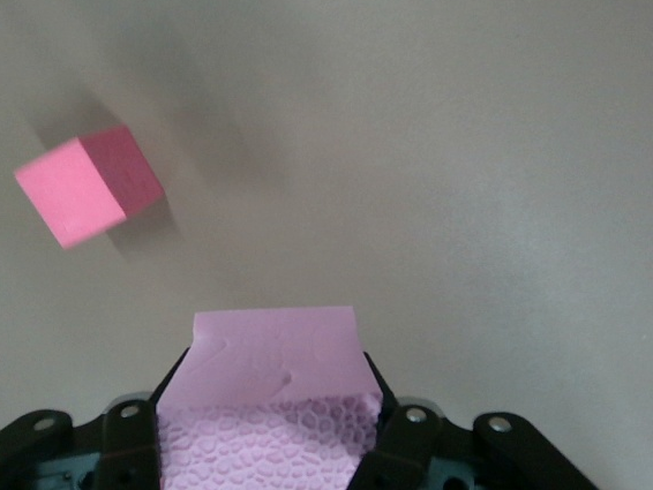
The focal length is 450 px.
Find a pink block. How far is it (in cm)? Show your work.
Location: (92, 181)
Edge pixels: (39, 212), (141, 154)
Size in pixels = √((141 - 39)² + (212 - 154)²) = 117 px
Real size ≈ 8.1 cm
Distance = focal length · real size / size in pixels = 450 · 8.1 / 117 = 31.2 cm
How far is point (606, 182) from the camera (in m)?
0.303
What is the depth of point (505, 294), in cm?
33.9
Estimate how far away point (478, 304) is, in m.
0.345
